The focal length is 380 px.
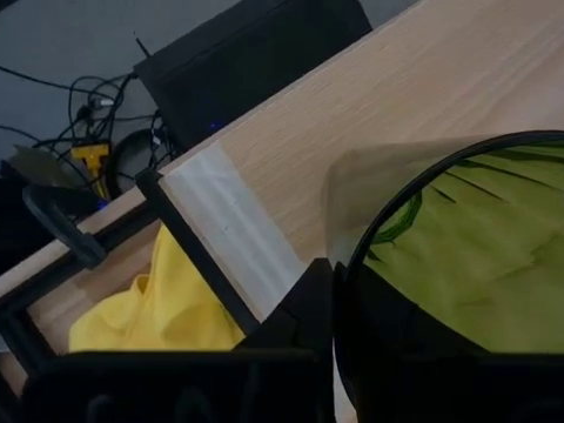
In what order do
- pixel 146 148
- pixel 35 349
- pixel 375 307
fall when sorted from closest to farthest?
pixel 375 307 < pixel 35 349 < pixel 146 148

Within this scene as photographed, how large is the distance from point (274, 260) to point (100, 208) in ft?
0.823

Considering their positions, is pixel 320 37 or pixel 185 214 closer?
pixel 185 214

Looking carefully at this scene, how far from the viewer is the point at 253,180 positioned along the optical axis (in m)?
0.259

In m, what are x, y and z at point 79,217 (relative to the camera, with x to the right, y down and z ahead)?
(-0.207, 0.007, 0.403)

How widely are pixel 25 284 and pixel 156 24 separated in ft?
3.518

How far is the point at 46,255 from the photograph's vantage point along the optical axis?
405 millimetres

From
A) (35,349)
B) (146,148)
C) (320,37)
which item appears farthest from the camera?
(146,148)

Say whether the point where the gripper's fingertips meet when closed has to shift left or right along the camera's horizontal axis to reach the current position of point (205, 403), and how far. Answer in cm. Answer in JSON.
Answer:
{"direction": "left", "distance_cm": 2.5}

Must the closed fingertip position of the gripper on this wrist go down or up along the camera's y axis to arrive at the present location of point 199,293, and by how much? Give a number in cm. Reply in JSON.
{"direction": "down", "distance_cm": 5.5}

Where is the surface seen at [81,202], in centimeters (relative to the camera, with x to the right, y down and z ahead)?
(-21.3, -0.9, 42.0)

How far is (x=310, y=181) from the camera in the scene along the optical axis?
10.15 inches

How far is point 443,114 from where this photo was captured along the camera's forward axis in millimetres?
259

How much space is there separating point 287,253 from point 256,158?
0.068 meters

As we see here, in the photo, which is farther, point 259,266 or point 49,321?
point 49,321

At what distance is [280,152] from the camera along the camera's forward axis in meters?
0.260

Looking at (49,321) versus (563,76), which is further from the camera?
(49,321)

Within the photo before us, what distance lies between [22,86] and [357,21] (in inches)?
41.78

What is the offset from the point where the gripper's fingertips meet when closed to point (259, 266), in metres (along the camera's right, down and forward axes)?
(-0.032, 0.016, 0.146)

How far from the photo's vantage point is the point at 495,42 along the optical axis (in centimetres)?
26.0

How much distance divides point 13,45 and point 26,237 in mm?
722

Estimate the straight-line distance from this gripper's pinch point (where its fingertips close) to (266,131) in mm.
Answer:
173

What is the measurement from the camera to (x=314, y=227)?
0.256m

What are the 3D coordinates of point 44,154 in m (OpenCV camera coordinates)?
(-0.687, -0.165, 1.144)

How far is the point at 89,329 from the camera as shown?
0.384 metres

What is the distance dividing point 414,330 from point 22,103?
1462 mm

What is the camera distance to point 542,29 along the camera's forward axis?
0.259 meters
